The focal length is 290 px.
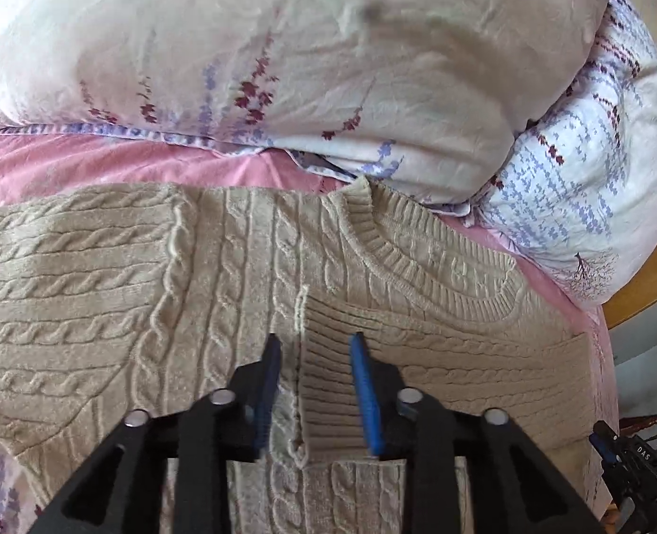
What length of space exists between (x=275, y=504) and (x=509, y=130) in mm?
292

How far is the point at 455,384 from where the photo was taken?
16.2 centimetres

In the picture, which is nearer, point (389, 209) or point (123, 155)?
point (123, 155)

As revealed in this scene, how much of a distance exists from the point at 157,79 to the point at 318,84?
85mm

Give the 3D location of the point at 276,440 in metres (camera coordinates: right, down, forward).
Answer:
(-0.021, 0.074, 0.107)

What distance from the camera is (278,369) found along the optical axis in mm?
100

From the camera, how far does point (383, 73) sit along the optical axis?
0.406 ft

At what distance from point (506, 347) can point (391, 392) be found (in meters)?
0.176

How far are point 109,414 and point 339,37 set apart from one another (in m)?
0.193

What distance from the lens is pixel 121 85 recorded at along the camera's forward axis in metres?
0.103

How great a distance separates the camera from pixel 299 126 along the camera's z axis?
15.7 cm

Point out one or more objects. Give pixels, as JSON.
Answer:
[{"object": "beige cable-knit sweater", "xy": [232, 265]}]

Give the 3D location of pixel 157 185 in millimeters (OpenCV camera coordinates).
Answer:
(-95, -46, 138)

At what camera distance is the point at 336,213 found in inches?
7.11

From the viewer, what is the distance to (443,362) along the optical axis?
16.6cm

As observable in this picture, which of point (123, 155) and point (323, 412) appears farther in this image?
point (123, 155)

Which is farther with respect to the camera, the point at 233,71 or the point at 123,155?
the point at 123,155

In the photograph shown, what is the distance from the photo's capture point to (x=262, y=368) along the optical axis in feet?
0.305
